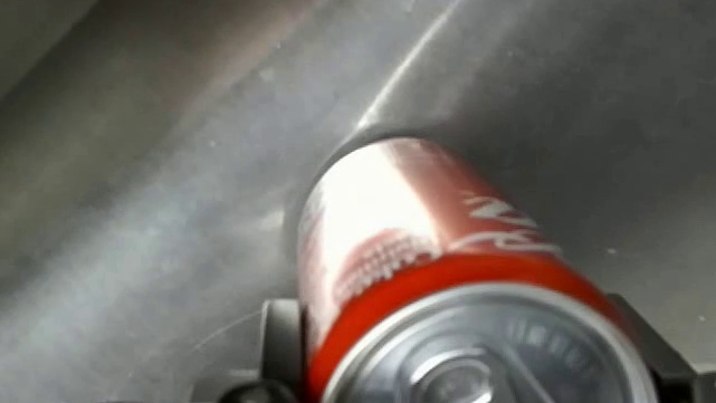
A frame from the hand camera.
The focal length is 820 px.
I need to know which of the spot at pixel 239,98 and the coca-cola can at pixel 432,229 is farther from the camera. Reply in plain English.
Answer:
Between the spot at pixel 239,98 and the coca-cola can at pixel 432,229, the more distant from the lens is the spot at pixel 239,98.
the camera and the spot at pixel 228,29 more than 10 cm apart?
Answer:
Yes
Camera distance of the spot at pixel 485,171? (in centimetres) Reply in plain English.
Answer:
The spot at pixel 485,171 appears at a camera distance of 22.3 cm.
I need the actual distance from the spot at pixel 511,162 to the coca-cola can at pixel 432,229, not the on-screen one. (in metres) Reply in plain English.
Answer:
Between the spot at pixel 511,162 and the coca-cola can at pixel 432,229, the distance is 0.081 m.
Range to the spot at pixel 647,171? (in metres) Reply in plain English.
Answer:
From where the picture was taken, the spot at pixel 647,171 is about 0.225 m away.
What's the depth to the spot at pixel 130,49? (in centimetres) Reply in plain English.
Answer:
The spot at pixel 130,49 sits 20.8 cm from the camera.
